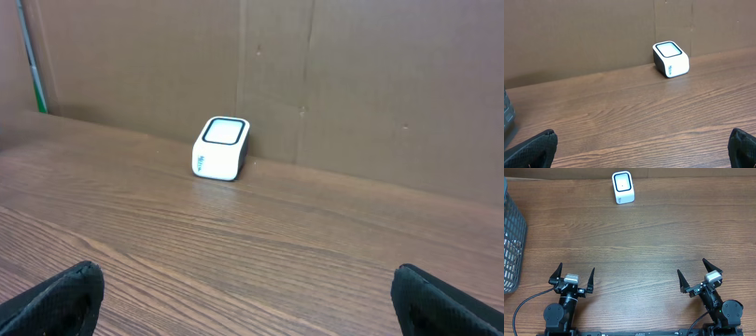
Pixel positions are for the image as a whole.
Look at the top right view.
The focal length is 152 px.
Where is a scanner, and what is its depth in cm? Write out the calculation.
Position in the image: (671, 59)
Endpoints: (654, 62), (686, 54)
Size in the image = sqrt((686 - 654)^2 + (62 - 54)^2) = 33 px
True size: about 11.4 cm
Depth = focal length * true size / size in the image = 152 * 11.4 / 33 = 52.5 cm
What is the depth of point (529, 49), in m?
0.564
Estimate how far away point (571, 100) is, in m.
0.464
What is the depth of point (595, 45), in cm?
58.3
